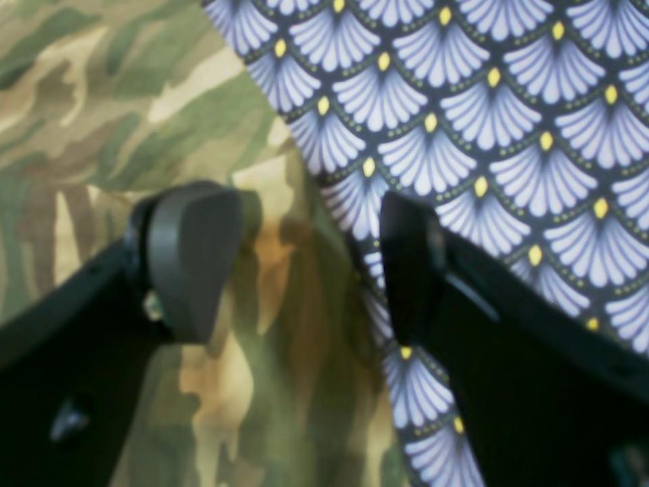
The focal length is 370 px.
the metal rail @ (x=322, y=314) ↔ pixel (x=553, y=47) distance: No metal rail in view.
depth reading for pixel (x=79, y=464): 2.5 inches.
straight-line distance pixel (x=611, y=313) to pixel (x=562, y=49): 3.9 inches.
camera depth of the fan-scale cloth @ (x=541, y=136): 5.6 inches.
